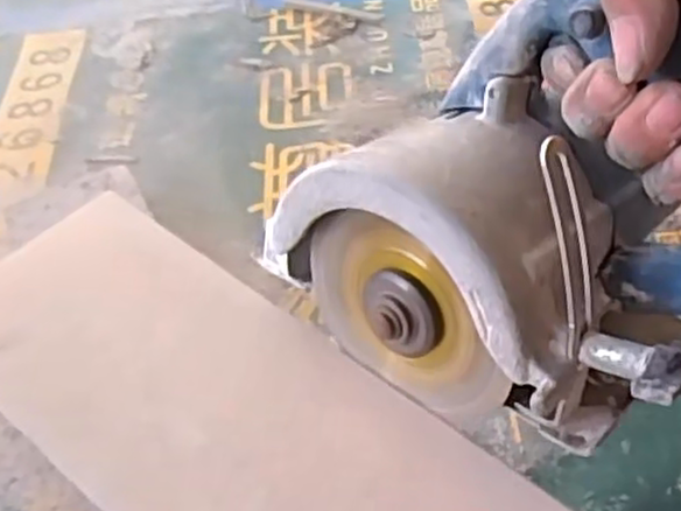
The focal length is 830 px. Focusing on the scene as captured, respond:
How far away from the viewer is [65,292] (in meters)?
0.396

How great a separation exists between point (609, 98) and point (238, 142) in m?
0.600

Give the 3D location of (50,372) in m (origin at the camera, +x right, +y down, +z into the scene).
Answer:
(-0.112, 0.047, 0.369)

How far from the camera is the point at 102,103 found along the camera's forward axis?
2.950ft

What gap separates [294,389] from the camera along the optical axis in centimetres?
34.3

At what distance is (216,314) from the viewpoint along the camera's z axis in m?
0.378

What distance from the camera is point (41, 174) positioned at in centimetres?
83.3

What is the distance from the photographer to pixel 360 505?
0.306m

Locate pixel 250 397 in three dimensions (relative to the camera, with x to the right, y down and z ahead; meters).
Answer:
(-0.032, 0.055, 0.346)

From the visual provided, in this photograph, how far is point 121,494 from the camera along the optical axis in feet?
1.081

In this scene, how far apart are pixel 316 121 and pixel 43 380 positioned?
51.8 centimetres

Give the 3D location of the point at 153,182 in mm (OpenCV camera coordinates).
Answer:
(-163, -68, 814)

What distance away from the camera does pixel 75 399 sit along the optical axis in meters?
0.358

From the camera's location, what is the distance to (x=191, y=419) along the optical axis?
344 millimetres

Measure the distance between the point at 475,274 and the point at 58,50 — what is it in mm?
809
